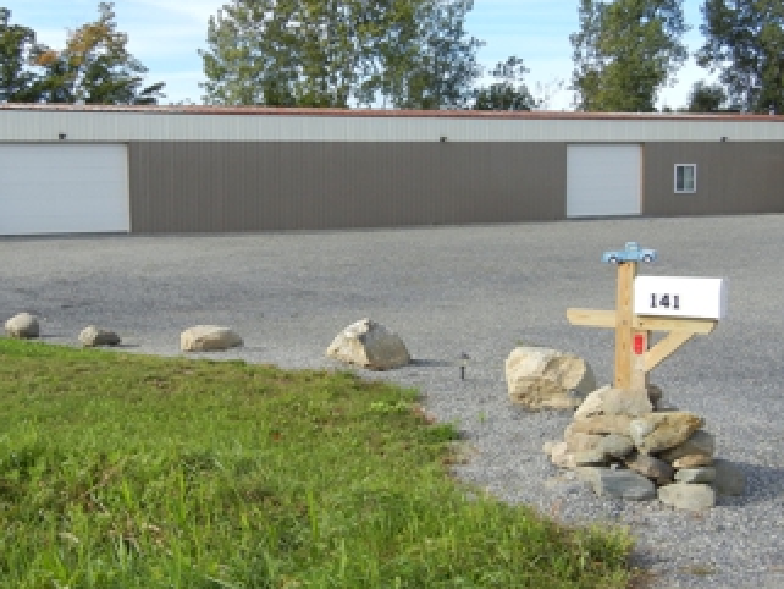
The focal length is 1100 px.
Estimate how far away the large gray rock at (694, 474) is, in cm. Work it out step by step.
Edges: (673, 474), (716, 474)
Actual span: about 21.5 cm
Apparent span = 716 - 673 = 43 px
Distance from the camera = focal length * actual span / apparent span = 1100 * 21.5 / 43 = 550.0 cm
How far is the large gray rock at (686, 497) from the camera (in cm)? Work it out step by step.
Edges: (657, 497), (716, 498)
Actual span: about 29.4 cm
Apparent span = sqrt((716 - 657)^2 + (498 - 497)^2) = 59 px
Distance from the camera = focal length * actual span / apparent span = 1100 * 29.4 / 59 = 548.1 cm
